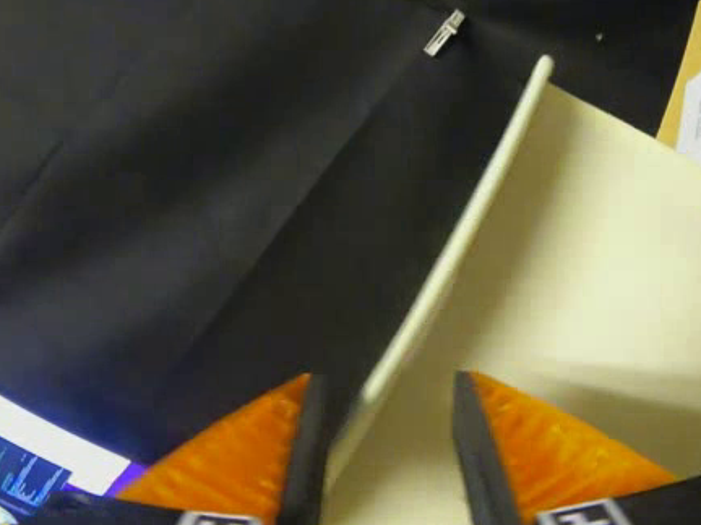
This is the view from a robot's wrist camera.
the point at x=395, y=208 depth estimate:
84 centimeters
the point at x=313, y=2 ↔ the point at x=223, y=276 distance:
53 centimeters
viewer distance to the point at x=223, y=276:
77 centimeters
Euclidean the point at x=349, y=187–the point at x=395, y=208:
8 centimeters
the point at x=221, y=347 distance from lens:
78 centimeters
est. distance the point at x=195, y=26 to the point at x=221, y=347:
56 centimeters
